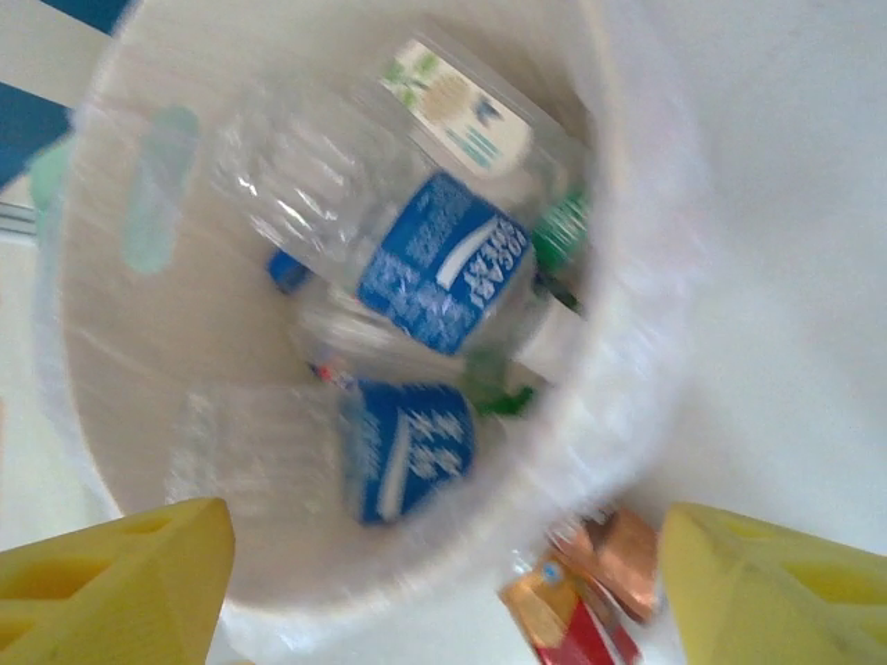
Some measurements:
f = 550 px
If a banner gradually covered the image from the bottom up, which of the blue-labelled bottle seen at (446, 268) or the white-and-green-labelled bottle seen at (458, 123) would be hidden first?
the blue-labelled bottle

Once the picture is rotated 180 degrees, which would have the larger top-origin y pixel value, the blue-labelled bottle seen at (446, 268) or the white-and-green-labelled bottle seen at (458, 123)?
the white-and-green-labelled bottle

